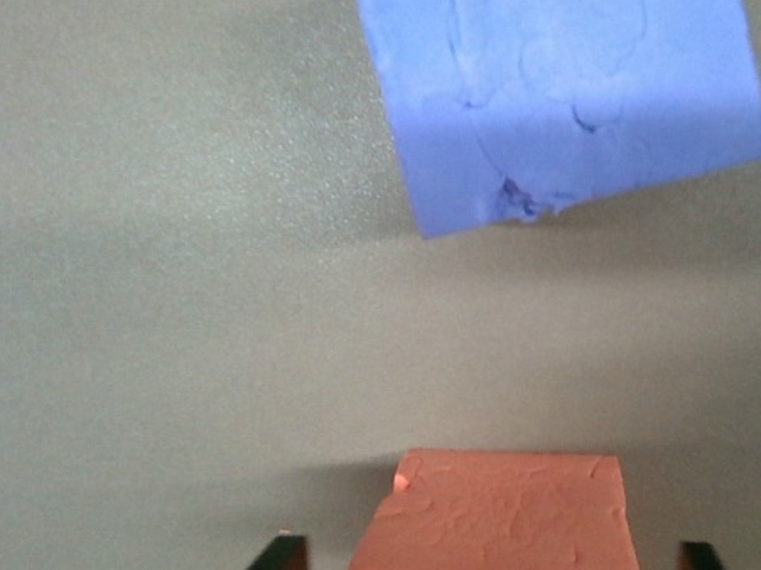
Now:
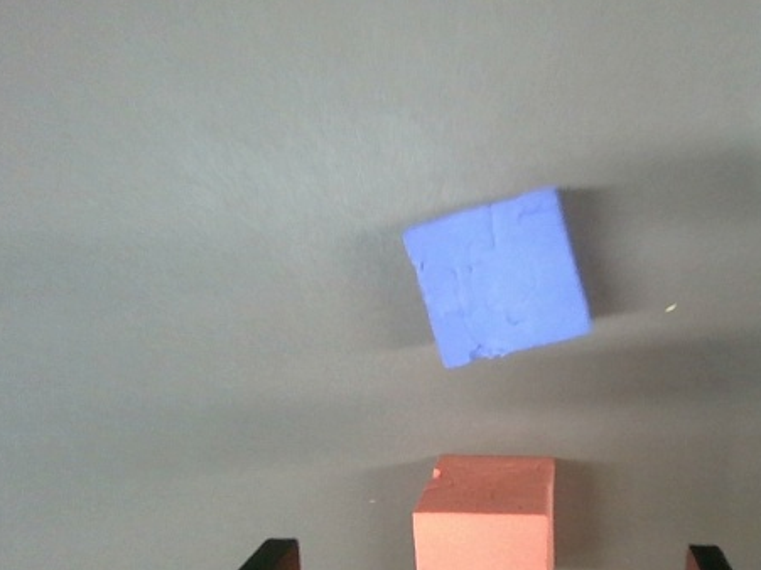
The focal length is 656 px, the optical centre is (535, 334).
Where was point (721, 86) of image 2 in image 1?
out of view
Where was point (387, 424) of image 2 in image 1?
[311, 389]
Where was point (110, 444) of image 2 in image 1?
out of view
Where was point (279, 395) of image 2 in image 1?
[107, 333]
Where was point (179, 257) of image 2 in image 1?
out of view
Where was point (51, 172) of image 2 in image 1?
out of view
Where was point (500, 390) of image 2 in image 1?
[524, 327]
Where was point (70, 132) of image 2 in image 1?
out of view
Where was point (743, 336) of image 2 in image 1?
out of view
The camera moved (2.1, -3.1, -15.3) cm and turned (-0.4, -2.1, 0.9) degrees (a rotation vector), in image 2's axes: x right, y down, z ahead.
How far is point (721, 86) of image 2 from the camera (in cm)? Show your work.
In image 1: out of view, so can't triangulate
Depth: about 29.1 cm
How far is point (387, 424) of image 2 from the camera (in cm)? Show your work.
In image 1: (311, 389)
Lens distortion: small
With the camera's turn undone = (311, 389) rotated by (0.4, 2.1, -0.9) degrees = (338, 387)
Disparity in x = 338 - 387 = -49 px
Pixels from centre = 338 - 535 = -197 px
Depth = (focal length * move right - pixels from centre * move ahead) / disparity = (656 * 2.1 - (-197) * (-15.3)) / (-49) = (1377.6 - 3014.1) / (-49) = -1636.5 / (-49) = 33.4 cm
